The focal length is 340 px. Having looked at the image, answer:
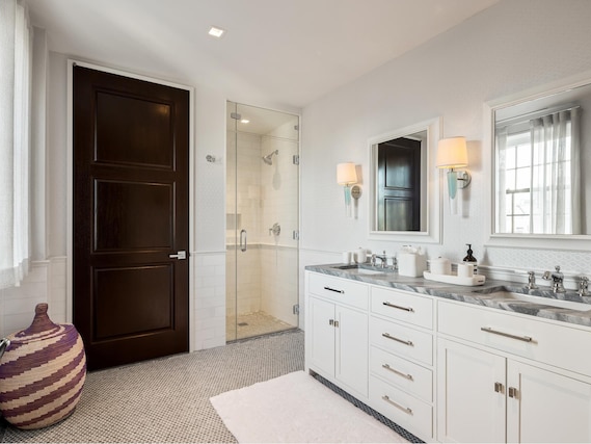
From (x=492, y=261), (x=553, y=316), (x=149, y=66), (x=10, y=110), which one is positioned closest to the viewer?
(x=553, y=316)

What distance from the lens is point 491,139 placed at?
219 cm

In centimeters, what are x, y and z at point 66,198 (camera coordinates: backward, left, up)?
(-277, 189, 20)

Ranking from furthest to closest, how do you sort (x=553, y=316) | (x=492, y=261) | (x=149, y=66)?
(x=149, y=66) > (x=492, y=261) > (x=553, y=316)

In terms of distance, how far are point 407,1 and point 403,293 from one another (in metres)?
1.81

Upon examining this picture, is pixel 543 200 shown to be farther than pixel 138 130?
No

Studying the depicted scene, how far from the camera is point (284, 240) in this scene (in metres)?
4.02

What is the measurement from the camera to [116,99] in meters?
2.97

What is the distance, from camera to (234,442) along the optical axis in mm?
1964

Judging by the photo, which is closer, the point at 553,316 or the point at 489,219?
the point at 553,316

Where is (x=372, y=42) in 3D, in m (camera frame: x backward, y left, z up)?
(-2.60, -0.58, 1.37)

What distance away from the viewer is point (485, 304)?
5.54 ft

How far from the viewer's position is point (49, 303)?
268cm

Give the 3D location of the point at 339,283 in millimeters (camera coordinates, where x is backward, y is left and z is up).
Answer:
(-2578, -328, -465)

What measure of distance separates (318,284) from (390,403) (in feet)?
3.28

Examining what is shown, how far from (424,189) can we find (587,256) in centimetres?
108

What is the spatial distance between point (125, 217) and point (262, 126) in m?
1.80

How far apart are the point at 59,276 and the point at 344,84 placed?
309 centimetres

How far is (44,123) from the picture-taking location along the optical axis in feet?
8.28

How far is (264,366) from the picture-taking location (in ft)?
9.91

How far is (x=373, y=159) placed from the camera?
3.06 m

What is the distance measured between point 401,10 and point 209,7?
1247 mm

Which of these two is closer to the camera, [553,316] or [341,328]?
[553,316]
